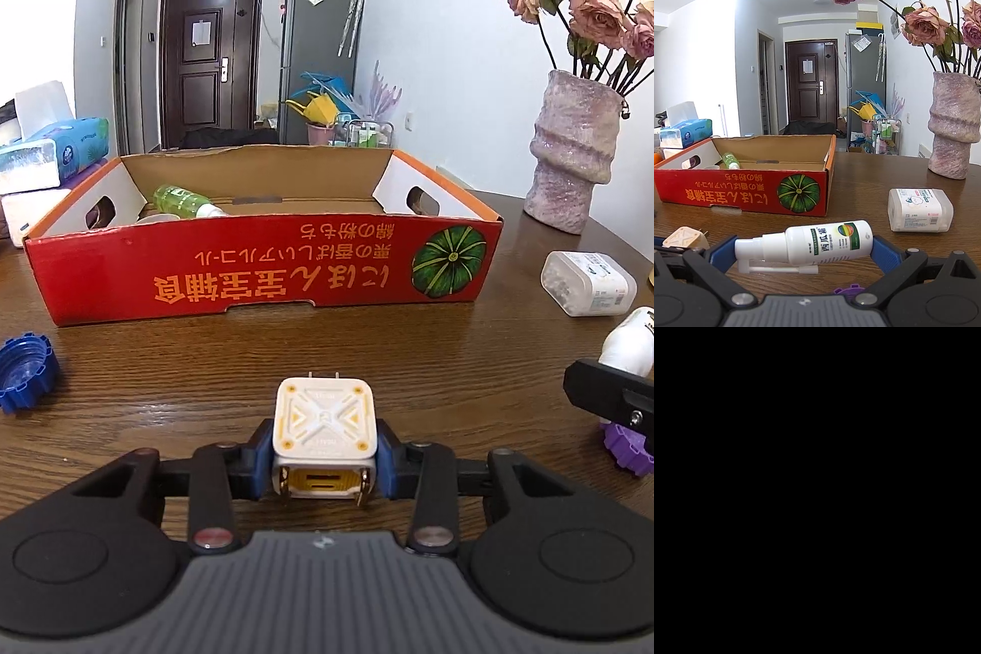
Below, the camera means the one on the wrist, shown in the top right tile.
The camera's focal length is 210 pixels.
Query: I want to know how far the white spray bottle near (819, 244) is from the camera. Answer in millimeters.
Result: 119 millimeters from the camera.
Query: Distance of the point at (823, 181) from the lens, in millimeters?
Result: It's about 270 millimeters away.
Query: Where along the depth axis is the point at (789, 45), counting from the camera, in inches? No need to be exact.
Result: 167 inches or so.
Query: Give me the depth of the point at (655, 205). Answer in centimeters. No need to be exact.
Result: Depth: 31 centimeters.
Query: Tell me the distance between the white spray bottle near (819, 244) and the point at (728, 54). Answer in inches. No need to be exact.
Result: Approximately 118 inches.
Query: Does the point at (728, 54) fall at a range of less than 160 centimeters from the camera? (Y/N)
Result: N
